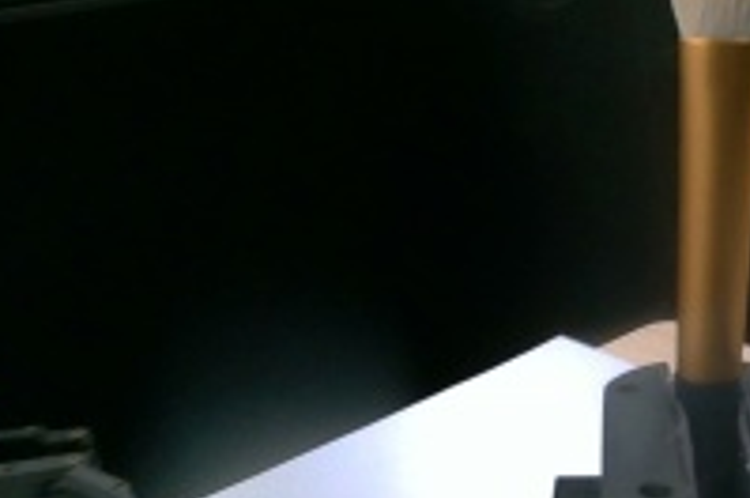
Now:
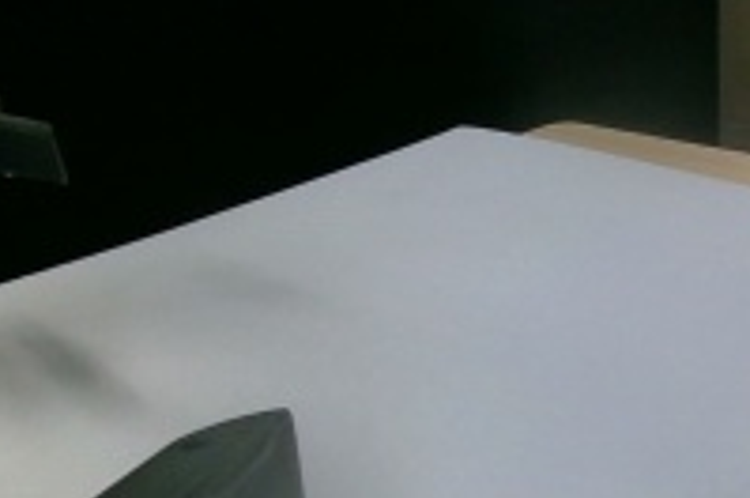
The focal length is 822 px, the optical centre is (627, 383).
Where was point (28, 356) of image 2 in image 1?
out of view
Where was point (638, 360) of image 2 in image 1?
out of view
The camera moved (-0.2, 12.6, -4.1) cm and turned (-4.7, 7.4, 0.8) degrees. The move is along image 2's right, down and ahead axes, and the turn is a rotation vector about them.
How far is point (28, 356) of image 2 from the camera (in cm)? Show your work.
In image 1: out of view, so can't triangulate
Depth ≈ 41.5 cm
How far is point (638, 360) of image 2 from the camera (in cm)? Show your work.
In image 1: out of view, so can't triangulate
Depth ≈ 33.6 cm
